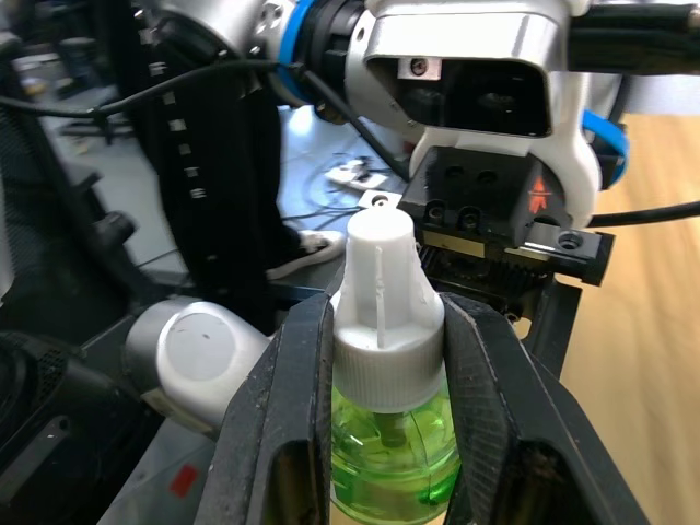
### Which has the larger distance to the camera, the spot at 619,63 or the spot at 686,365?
spot at 686,365

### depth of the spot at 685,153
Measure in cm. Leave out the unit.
47.6

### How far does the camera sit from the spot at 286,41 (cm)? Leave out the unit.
23.1

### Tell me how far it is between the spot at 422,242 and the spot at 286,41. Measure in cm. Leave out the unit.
15.8

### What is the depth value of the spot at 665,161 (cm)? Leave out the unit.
46.9

